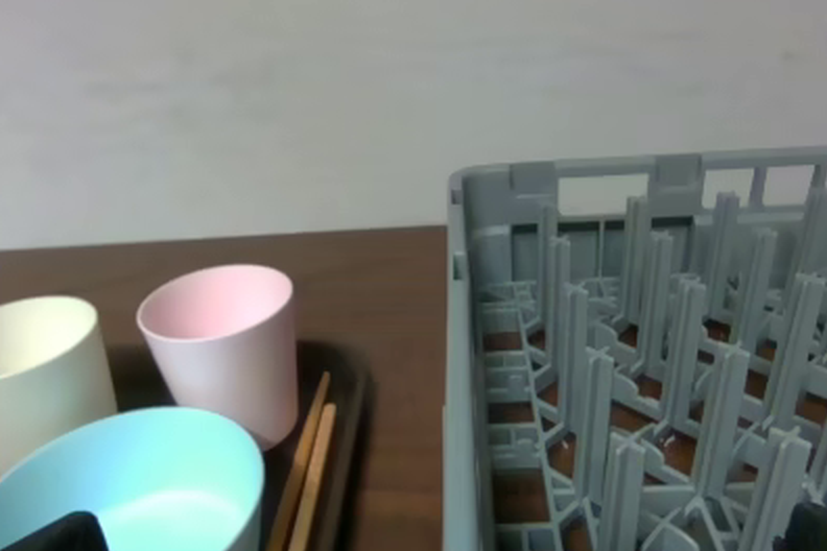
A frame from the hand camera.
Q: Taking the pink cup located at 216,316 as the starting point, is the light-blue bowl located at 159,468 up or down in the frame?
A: down
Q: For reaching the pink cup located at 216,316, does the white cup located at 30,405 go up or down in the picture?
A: up
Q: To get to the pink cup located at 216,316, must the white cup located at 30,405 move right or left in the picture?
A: right
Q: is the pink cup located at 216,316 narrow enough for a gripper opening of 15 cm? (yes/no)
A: Yes.
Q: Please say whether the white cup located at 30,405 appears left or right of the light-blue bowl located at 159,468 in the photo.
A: left
